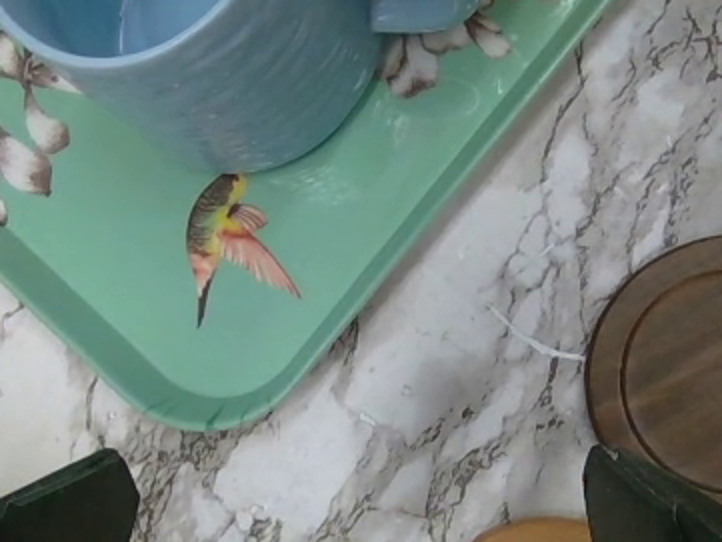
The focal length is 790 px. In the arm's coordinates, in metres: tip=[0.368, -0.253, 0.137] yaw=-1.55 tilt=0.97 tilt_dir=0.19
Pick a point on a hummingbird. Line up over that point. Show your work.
Hummingbird: pixel (221, 223)
Spot straight below the gripper: (453, 448)
Error right in the image: about -0.081 m
Error up in the image: about 0.080 m
Image right, in the arm's axes = (cos(yaw), sin(yaw)) = (cos(-1.55), sin(-1.55)) = (0.021, -1.000)
Image up, in the arm's axes = (-sin(yaw), cos(yaw)) = (1.000, 0.021)
Move = error right * image right + error up * image up = -0.081 * (0.021, -1.000) + 0.080 * (1.000, 0.021) = (0.078, 0.083) m
New position = tip + move = (0.368, -0.253) + (0.078, 0.083) = (0.446, -0.170) m
Length of the move = sqrt(0.078^2 + 0.083^2) = 0.114 m
Lined up before moving (within 0.02 m)? 0.114 >= 0.02, so no
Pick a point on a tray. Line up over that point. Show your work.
Tray: pixel (79, 209)
Spot straight below the gripper: (453, 448)
Error right in the image: about -0.139 m
Error up in the image: about 0.089 m
Image right, in the arm's axes = (cos(yaw), sin(yaw)) = (cos(-1.55), sin(-1.55)) = (0.021, -1.000)
Image up, in the arm's axes = (-sin(yaw), cos(yaw)) = (1.000, 0.021)
Move = error right * image right + error up * image up = -0.139 * (0.021, -1.000) + 0.089 * (1.000, 0.021) = (0.086, 0.141) m
New position = tip + move = (0.368, -0.253) + (0.086, 0.141) = (0.454, -0.112) m
Length of the move = sqrt(0.086^2 + 0.141^2) = 0.165 m
Lined up before moving (within 0.02 m)? 0.165 >= 0.02, so no
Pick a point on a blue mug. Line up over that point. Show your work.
Blue mug: pixel (217, 9)
Spot straight below the gripper: (453, 448)
Error right in the image: about -0.043 m
Error up in the image: about 0.109 m
Image right, in the arm's axes = (cos(yaw), sin(yaw)) = (cos(-1.55), sin(-1.55)) = (0.021, -1.000)
Image up, in the arm's axes = (-sin(yaw), cos(yaw)) = (1.000, 0.021)
Move = error right * image right + error up * image up = -0.043 * (0.021, -1.000) + 0.109 * (1.000, 0.021) = (0.108, 0.045) m
New position = tip + move = (0.368, -0.253) + (0.108, 0.045) = (0.476, -0.208) m
Length of the move = sqrt(0.108^2 + 0.045^2) = 0.117 m
Lined up before moving (within 0.02 m)? 0.117 >= 0.02, so no
